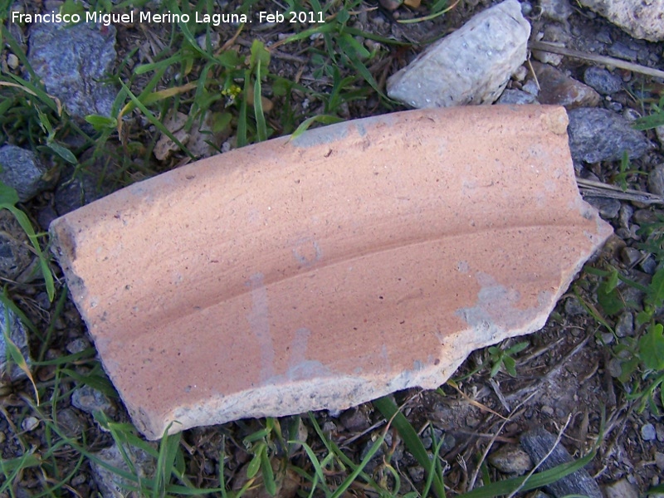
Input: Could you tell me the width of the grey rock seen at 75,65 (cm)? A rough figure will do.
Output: 3
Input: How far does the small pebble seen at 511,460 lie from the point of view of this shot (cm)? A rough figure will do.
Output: 28
